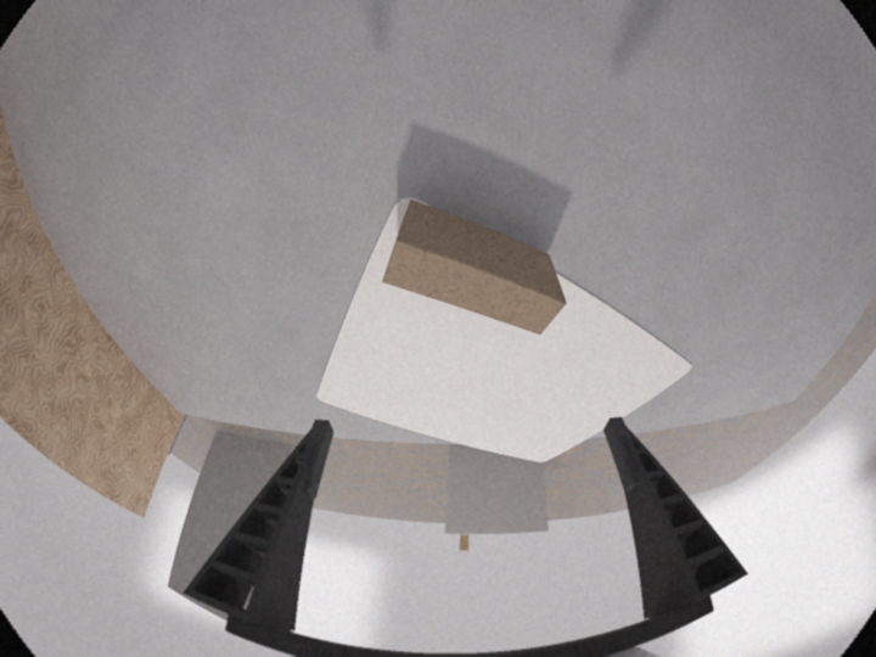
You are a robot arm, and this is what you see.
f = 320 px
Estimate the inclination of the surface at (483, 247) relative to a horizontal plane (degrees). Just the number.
90
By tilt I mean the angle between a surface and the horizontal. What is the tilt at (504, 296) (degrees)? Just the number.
0
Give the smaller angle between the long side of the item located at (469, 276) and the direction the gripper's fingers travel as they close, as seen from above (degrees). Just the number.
22
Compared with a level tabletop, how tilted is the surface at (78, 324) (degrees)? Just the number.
90
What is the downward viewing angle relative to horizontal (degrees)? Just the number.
45
